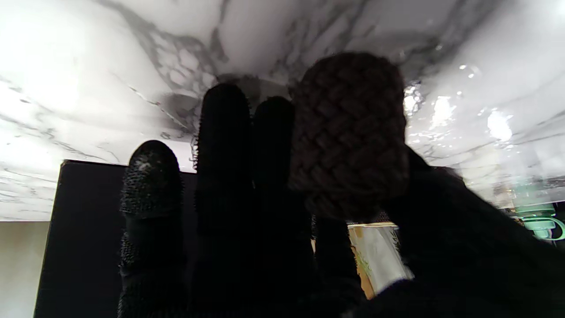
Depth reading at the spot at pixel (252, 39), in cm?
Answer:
7
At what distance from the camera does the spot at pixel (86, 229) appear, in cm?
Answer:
14
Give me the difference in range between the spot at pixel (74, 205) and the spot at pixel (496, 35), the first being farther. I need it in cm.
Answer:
7
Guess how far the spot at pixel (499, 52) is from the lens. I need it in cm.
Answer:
8
